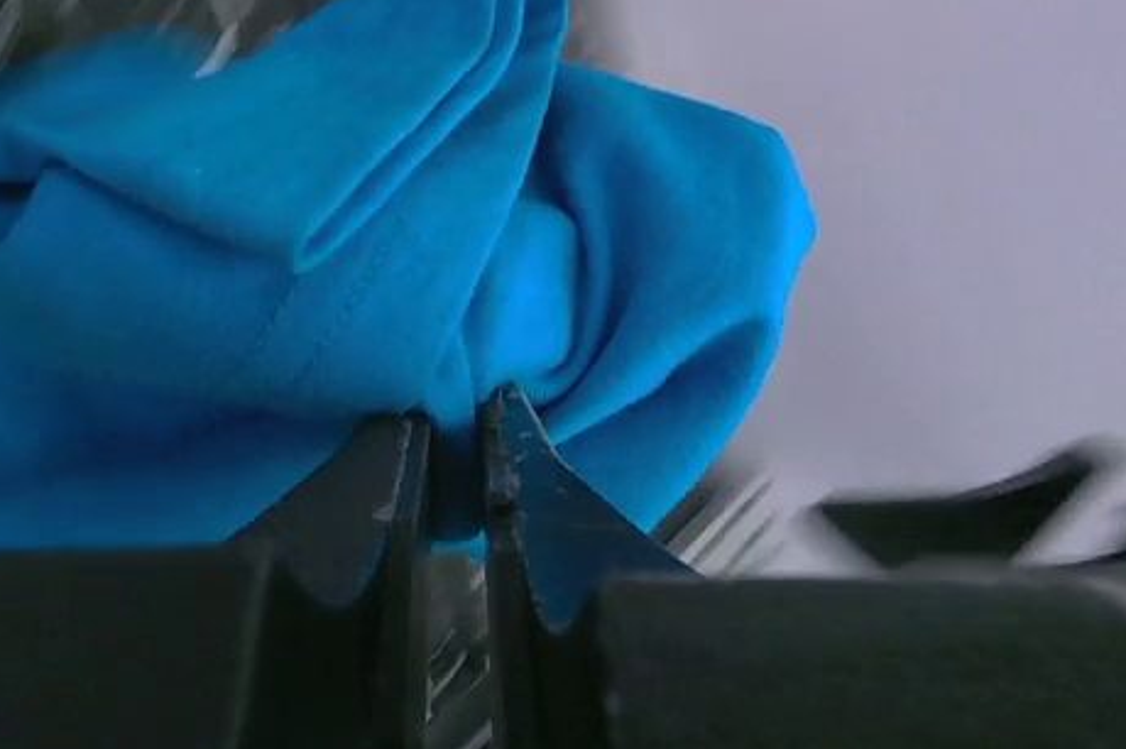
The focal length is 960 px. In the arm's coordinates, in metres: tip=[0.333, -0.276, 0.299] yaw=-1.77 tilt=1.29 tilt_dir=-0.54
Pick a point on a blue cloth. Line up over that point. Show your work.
Blue cloth: pixel (157, 268)
Going straight down, the gripper lands at: (461, 399)
Error right in the picture ≈ -0.037 m
Error up in the picture ≈ 0.018 m
Picture right, in the arm's axes = (cos(yaw), sin(yaw)) = (cos(-1.77), sin(-1.77)) = (-0.198, -0.980)
Picture up, in the arm's axes = (-sin(yaw), cos(yaw)) = (0.980, -0.198)
Move = error right × picture right + error up × picture up = -0.037 × (-0.198, -0.980) + 0.018 × (0.980, -0.198) = (0.025, 0.033) m
Target = tip + move = (0.333, -0.276) + (0.025, 0.033) = (0.358, -0.243) m
Distance to move = √(0.025² + 0.033²) = 0.041 m
Lined up to begin with (within 0.02 m)? 0.041 ≥ 0.02, so no
